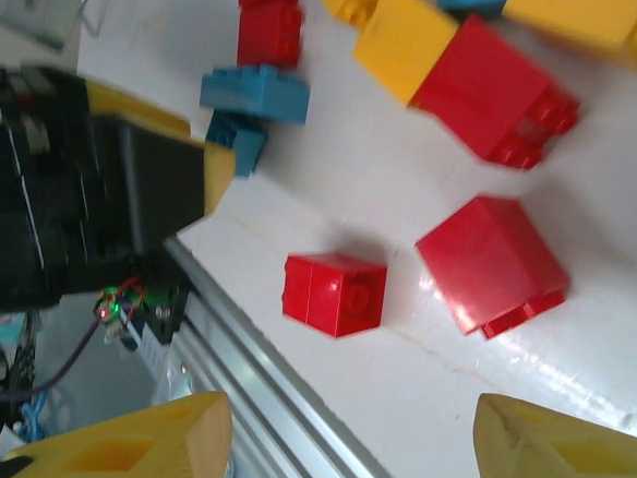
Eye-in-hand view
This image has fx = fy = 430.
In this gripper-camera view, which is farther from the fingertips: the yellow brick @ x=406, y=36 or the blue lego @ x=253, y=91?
the blue lego
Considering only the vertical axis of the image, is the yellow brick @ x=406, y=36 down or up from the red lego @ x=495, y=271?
up
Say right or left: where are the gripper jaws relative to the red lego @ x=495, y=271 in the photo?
left
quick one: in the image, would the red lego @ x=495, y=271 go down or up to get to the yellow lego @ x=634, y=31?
up
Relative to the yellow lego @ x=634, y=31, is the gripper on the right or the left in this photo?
left
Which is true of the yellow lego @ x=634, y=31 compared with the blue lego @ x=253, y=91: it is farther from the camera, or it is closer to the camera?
closer
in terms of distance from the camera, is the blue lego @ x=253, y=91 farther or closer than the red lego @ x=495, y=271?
farther
